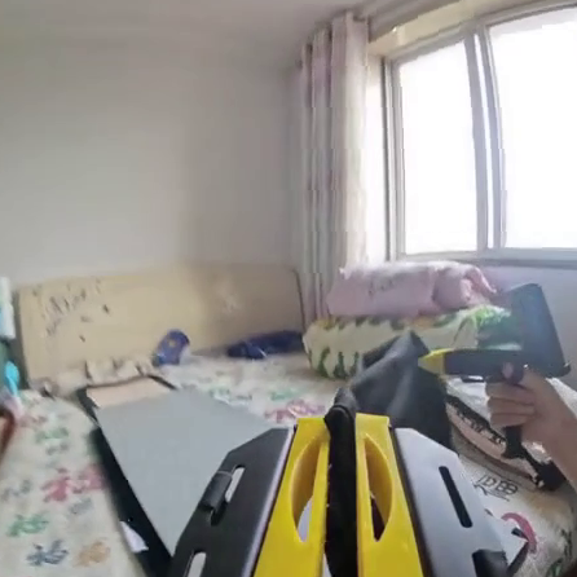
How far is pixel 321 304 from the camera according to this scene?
302.8 centimetres

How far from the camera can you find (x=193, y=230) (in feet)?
10.112

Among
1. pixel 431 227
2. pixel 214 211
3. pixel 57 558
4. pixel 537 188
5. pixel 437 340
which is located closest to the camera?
pixel 57 558

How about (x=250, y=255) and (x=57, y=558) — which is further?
(x=250, y=255)

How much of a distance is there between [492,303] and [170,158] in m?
2.690

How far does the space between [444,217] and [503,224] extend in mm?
512

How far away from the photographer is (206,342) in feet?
9.659

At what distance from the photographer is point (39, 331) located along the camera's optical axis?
2.304 meters

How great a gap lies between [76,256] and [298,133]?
82.70 inches

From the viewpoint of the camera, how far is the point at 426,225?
271.6 cm

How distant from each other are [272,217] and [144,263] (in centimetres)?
122.9

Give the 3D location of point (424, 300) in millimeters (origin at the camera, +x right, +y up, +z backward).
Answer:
(615, -35, -1602)

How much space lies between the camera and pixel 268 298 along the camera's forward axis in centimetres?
334.0

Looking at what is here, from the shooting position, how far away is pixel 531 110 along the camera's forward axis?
1.935 metres

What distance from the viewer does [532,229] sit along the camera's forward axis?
195.9cm

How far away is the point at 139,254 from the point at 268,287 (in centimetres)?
116.0

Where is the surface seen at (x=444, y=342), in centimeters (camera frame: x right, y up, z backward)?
(62.1, -19.2, -136.8)

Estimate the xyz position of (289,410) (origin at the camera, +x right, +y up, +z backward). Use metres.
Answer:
(-0.004, -0.468, -1.360)

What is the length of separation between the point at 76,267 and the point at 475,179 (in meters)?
2.836

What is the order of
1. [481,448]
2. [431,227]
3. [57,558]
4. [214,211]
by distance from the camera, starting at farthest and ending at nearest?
[214,211], [431,227], [481,448], [57,558]

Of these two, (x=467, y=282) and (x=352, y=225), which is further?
(x=352, y=225)

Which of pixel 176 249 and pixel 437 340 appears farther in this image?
pixel 176 249

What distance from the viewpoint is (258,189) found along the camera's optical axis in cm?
341.3
